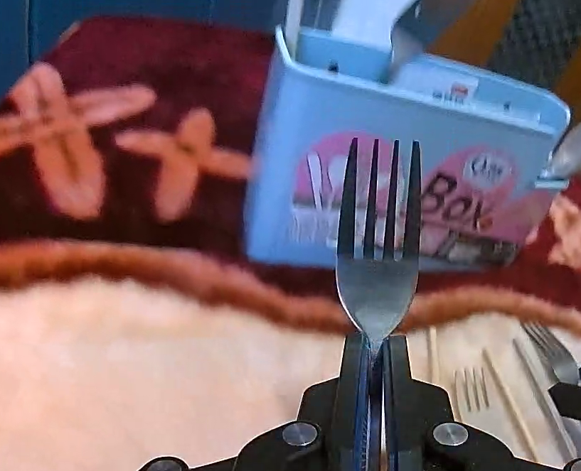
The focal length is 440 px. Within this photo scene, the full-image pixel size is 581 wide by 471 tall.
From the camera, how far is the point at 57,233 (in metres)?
0.22

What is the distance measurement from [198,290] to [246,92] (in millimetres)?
204

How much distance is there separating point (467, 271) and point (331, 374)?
0.411 ft

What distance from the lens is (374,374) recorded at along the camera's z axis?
10.9cm

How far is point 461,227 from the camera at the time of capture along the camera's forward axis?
23.7 cm

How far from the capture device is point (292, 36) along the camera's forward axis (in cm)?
20.4

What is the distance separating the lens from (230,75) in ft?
1.22

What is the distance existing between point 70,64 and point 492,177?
348 millimetres

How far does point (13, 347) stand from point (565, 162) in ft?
1.05

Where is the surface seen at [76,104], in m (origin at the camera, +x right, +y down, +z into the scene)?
(-0.166, -0.096, 0.296)

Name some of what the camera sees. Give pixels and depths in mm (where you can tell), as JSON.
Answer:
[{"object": "blue box", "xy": [385, 135]}, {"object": "steel fork", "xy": [377, 290], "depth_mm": 122}]

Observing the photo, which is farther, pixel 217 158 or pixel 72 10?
pixel 72 10

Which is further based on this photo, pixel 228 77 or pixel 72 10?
pixel 72 10

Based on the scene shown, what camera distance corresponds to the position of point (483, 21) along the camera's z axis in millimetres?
1219

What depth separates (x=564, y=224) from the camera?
0.34 metres

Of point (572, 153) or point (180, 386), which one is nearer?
point (180, 386)

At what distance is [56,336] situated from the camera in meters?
0.18

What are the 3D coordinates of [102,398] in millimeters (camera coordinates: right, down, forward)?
(-82, 67, 165)
